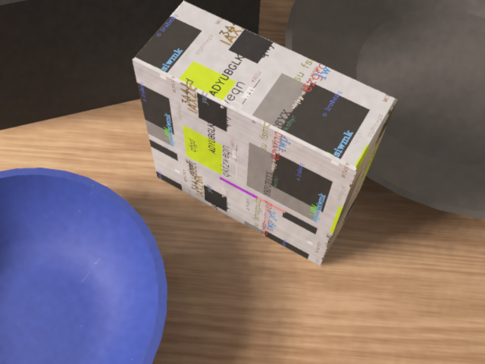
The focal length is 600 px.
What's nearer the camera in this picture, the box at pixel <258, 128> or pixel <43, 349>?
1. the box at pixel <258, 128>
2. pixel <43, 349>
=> 1.
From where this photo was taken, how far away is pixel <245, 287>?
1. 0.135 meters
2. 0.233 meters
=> 2.
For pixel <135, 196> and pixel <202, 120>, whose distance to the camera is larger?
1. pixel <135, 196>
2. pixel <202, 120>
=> 1.
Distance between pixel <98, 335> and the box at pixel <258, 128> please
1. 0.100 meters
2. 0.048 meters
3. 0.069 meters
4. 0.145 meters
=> 1.
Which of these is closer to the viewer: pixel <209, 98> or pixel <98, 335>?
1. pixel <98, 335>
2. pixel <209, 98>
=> 2.
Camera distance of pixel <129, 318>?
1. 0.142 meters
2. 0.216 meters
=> 2.
